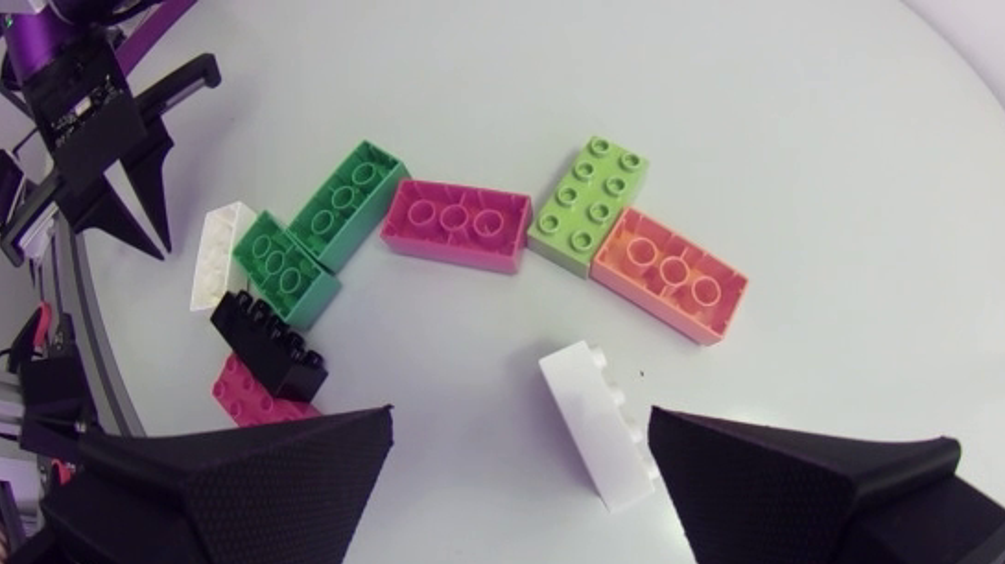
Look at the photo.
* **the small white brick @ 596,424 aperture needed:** 2.0 centimetres
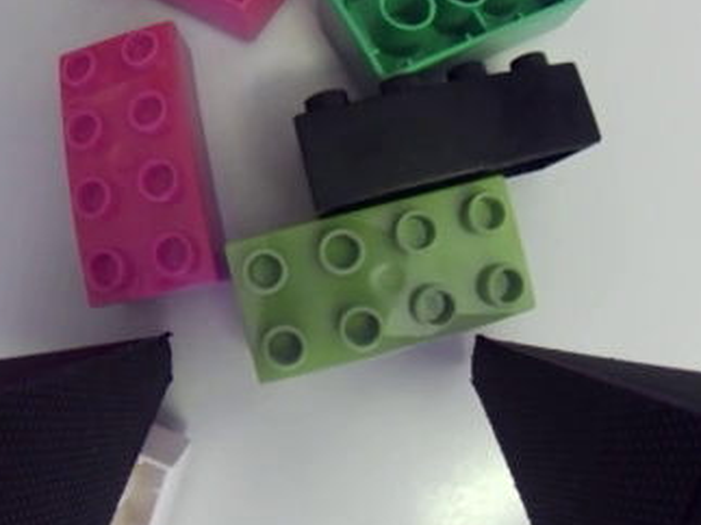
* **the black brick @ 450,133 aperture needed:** 2.2 centimetres
